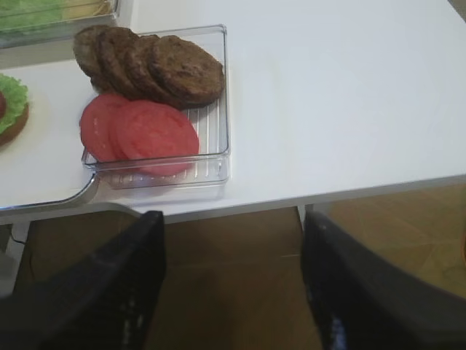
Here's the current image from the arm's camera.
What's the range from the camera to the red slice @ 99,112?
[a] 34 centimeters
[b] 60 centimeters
a
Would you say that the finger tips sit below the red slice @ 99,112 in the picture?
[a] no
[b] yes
b
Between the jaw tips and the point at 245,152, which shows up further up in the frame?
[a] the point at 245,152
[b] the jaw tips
a
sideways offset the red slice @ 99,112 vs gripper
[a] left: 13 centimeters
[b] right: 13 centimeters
a
